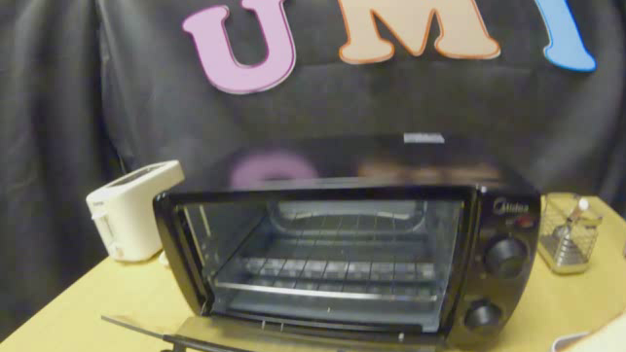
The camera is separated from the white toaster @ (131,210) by 55.0 centimeters.
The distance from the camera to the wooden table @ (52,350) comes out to 30.9 centimeters.
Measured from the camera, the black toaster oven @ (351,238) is 47.7 centimeters away.
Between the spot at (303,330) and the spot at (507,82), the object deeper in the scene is the spot at (507,82).
